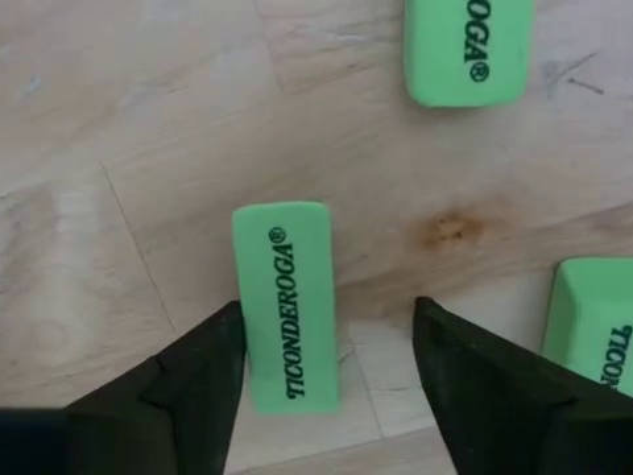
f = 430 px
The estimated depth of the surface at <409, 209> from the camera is 9.6 centimetres.
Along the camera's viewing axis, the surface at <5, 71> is 8.5 centimetres out.
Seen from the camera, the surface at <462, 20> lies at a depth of 7.9 centimetres.
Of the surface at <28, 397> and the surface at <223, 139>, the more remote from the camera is the surface at <28, 397>.
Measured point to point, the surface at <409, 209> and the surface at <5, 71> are 9.1 centimetres apart.
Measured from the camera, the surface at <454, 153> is 9.3 centimetres away.
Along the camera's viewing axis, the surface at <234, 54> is 8.5 centimetres out.
